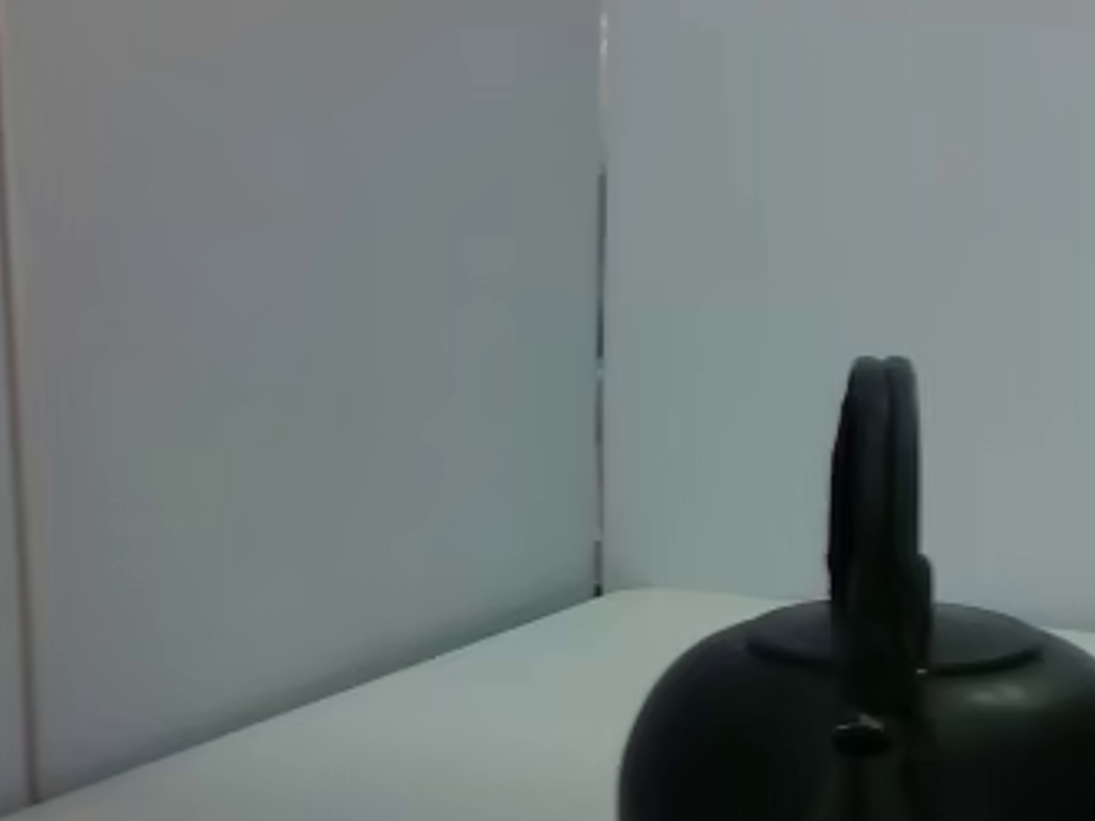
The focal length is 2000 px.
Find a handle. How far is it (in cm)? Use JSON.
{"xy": [878, 565], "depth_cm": 44.8}
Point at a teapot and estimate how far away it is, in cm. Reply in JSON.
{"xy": [892, 796], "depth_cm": 40.6}
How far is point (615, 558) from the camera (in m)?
1.012
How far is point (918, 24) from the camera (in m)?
0.889
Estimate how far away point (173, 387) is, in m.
0.706
